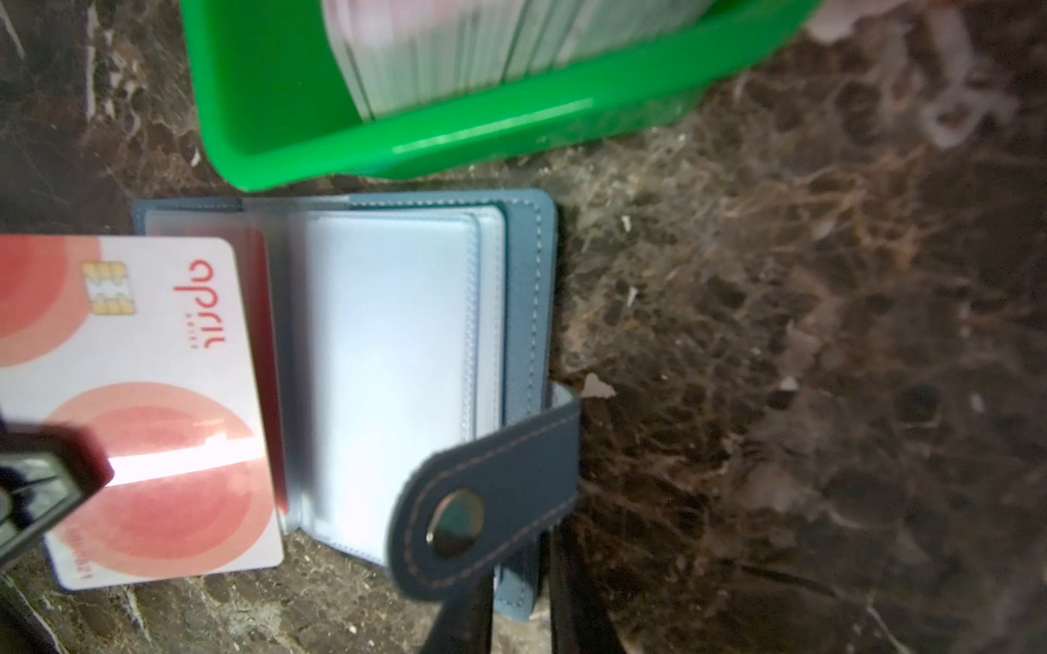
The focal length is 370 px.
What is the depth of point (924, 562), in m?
0.071
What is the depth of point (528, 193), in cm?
8.4
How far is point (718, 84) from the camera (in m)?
0.072
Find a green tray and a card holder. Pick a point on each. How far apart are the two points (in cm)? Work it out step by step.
Green tray: pixel (281, 128), depth: about 7.3 cm
Card holder: pixel (518, 478), depth: about 6.6 cm
Offset across the image: about 7.8 cm
Depth offset = 7.3 - 6.6 = 0.7 cm
Total distance = sqrt(offset across the image^2 + depth offset^2) = sqrt(7.8^2 + 0.7^2) = 7.8 cm
